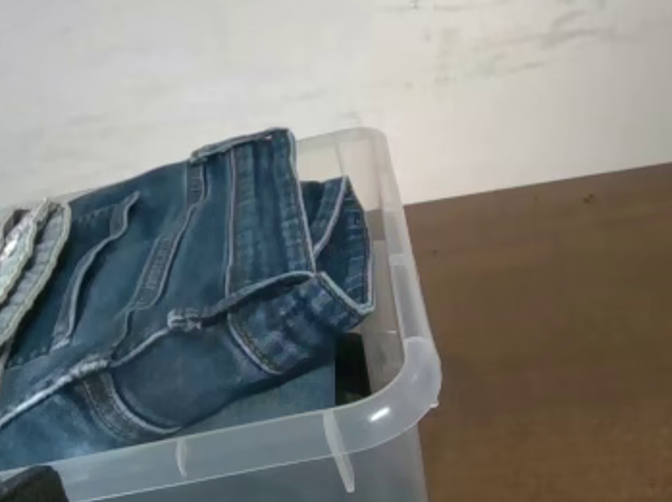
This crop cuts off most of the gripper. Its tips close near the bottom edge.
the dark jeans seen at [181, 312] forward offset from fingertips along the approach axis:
5.7 in
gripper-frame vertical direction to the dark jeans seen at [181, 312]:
down
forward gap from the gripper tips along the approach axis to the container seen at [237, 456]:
2.8 in
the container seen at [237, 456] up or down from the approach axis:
down
